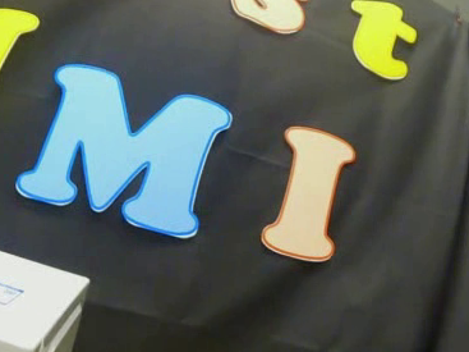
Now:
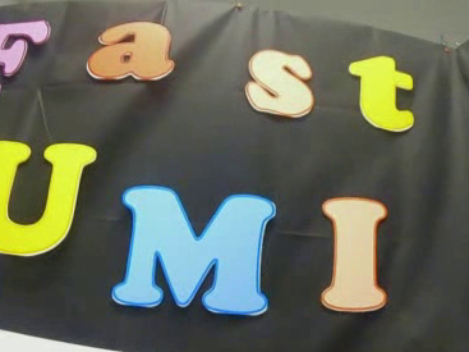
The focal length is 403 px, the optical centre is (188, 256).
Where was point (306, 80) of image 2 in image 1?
[301, 1]
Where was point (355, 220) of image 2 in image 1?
[318, 157]
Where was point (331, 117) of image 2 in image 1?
[319, 44]
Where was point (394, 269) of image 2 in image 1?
[349, 221]
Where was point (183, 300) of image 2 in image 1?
[99, 203]
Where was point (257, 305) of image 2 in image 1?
[186, 226]
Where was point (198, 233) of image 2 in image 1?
[135, 129]
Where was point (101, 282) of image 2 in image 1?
[7, 167]
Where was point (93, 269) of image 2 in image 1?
[1, 150]
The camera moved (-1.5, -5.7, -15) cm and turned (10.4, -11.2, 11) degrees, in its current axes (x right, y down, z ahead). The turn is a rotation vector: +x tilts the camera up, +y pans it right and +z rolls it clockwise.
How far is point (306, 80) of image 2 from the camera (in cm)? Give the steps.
In image 1: (301, 1)
Lens distortion: too large to triangulate
Depth ≈ 95.8 cm
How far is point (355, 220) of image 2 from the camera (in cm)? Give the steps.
In image 1: (318, 157)
Lens distortion: too large to triangulate
Depth ≈ 88.4 cm
